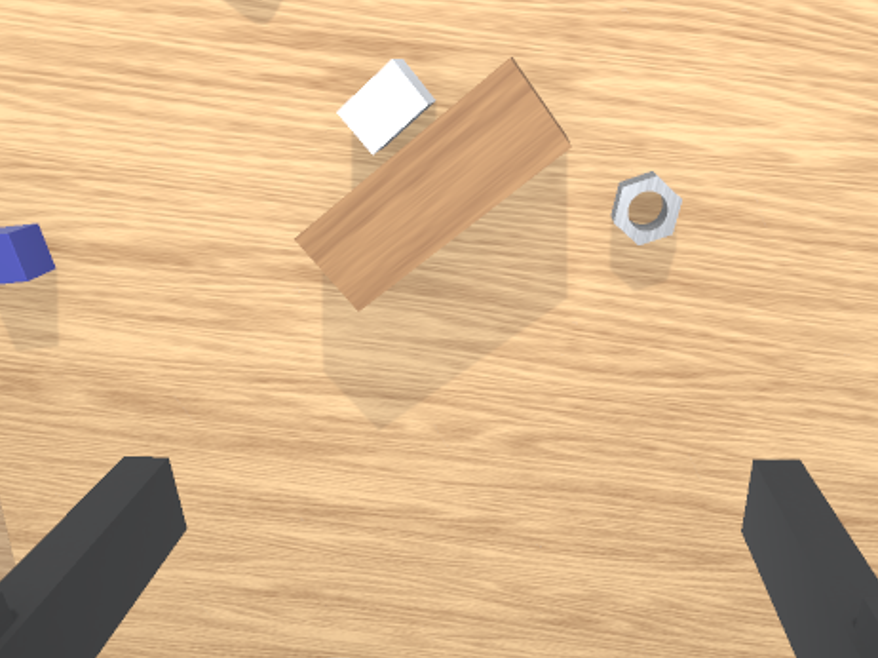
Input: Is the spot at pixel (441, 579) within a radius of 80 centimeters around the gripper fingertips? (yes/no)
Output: yes
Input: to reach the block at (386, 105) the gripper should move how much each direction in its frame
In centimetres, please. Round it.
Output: left: 6 centimeters, up: 3 centimeters, forward: 27 centimeters
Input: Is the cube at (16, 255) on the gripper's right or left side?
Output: left
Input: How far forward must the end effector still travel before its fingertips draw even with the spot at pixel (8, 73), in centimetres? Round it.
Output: 30 centimeters
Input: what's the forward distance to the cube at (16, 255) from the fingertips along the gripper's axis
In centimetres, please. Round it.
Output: 28 centimeters
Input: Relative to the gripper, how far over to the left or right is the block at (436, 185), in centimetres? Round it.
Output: left: 3 centimeters
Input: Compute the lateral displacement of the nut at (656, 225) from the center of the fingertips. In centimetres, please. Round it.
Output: right: 8 centimeters
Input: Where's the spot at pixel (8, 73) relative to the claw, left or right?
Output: left
